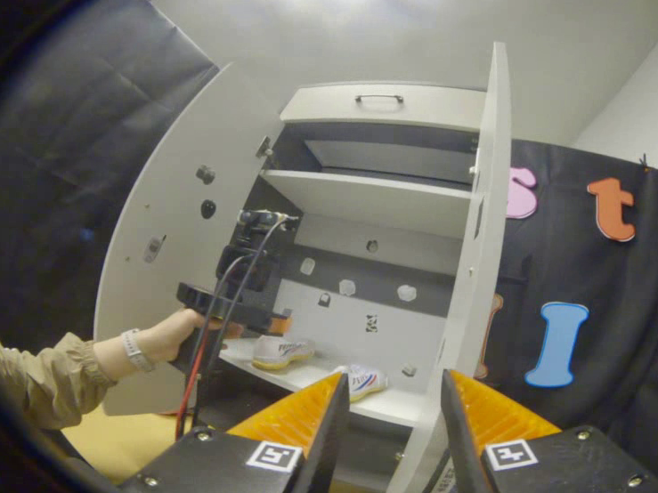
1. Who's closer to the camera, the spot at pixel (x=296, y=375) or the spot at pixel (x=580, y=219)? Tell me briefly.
The spot at pixel (x=296, y=375), it seems.
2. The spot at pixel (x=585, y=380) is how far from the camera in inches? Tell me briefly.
Approximately 19 inches.
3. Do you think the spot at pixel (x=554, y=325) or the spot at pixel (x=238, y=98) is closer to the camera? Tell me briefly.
The spot at pixel (x=238, y=98), I think.
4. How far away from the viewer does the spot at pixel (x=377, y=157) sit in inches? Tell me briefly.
Approximately 28 inches.
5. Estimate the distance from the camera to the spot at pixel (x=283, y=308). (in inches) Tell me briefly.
Looks like 32 inches.
